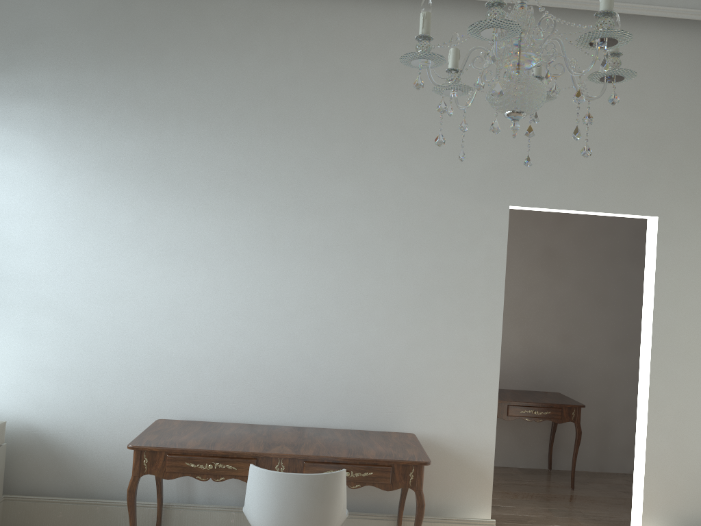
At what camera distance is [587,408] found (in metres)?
5.22

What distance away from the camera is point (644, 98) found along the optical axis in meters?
3.64

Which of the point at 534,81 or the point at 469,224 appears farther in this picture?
the point at 469,224

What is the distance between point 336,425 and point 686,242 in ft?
7.70

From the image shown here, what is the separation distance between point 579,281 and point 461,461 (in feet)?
7.83

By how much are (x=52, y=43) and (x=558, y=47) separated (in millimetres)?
2957

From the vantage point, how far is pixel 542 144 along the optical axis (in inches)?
142

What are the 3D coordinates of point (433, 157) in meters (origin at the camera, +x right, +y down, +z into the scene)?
(0.49, -0.62, 3.57)

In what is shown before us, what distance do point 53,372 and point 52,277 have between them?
1.78 ft

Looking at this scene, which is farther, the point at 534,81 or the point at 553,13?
the point at 553,13

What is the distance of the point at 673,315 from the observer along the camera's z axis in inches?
142

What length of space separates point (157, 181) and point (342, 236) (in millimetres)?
1112

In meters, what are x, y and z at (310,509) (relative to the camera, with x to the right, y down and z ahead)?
(-0.16, 1.00, 2.46)

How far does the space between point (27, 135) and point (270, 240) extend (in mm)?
1502

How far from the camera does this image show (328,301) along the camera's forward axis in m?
3.52

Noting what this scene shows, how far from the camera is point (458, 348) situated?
355 cm

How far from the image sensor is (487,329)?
356 cm

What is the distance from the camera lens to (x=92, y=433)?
3.44 metres

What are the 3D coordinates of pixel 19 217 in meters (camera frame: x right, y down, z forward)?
(-1.88, -0.26, 3.45)

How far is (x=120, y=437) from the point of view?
3.45 metres

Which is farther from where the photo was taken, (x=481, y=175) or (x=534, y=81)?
(x=481, y=175)
